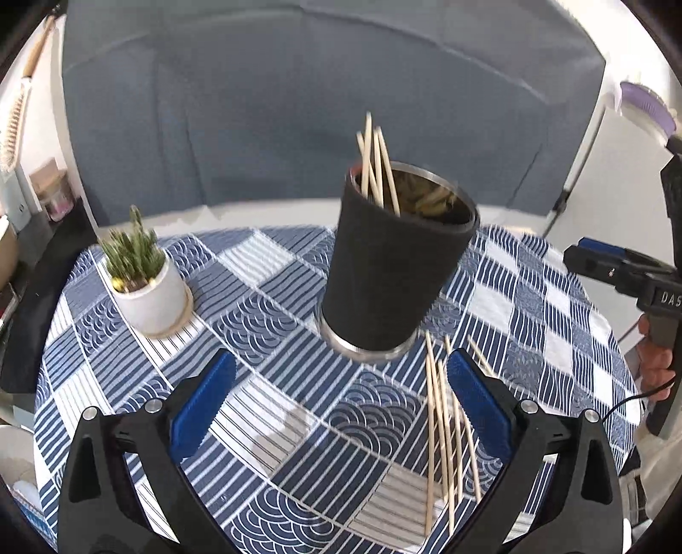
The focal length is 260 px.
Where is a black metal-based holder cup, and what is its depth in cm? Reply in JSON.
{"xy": [391, 264], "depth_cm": 17.5}
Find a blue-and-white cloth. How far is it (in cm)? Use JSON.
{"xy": [311, 458], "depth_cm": 18.5}
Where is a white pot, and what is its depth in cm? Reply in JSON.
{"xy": [154, 308], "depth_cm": 20.1}
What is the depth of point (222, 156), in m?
0.336
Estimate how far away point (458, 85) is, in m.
0.320
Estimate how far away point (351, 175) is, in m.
0.179
